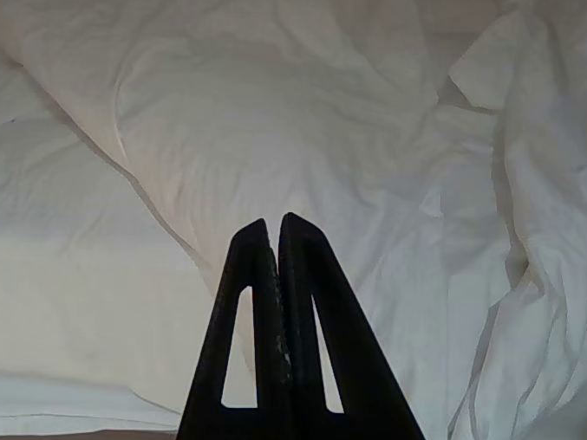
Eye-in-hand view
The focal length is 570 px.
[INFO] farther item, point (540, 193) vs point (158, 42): point (158, 42)
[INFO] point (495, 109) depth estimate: 55.6 centimetres
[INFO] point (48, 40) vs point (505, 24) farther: point (505, 24)
